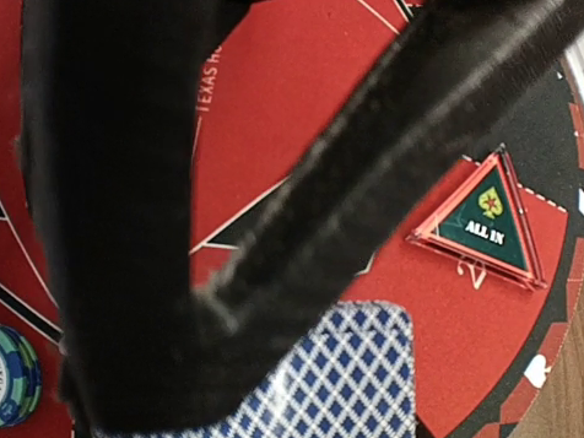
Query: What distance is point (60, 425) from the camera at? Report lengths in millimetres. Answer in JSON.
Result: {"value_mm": 122}
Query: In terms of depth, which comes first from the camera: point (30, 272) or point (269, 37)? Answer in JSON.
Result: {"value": "point (30, 272)"}
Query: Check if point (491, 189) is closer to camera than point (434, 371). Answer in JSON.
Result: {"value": false}
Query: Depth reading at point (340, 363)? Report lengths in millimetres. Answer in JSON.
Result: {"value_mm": 67}
